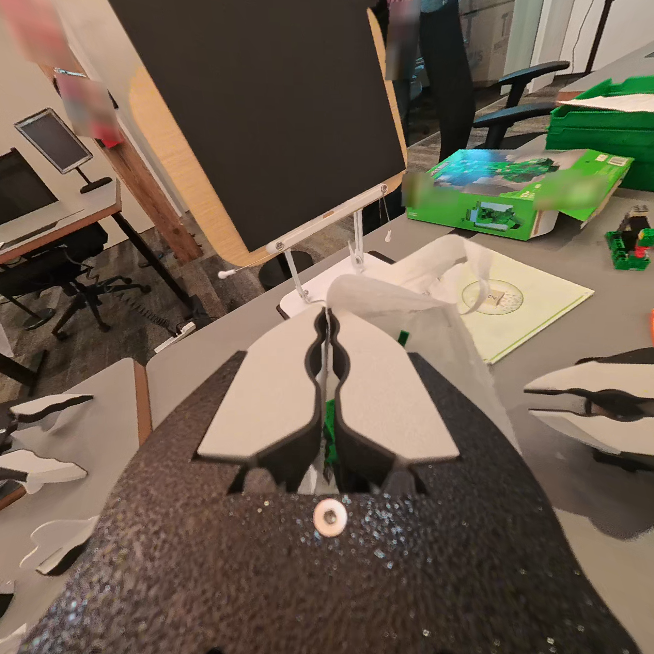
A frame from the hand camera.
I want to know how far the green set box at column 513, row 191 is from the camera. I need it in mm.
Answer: I'd estimate 493 millimeters.
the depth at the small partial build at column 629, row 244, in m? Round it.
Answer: Approximately 0.42 meters.
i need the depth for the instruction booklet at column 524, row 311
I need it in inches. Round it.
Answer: The instruction booklet at column 524, row 311 sits about 16 inches away.
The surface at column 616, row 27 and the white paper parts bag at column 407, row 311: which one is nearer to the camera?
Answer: The white paper parts bag at column 407, row 311 is closer.
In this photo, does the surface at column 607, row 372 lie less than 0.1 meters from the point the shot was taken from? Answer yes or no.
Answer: no
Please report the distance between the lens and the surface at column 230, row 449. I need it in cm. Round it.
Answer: 6 centimeters, roughly.
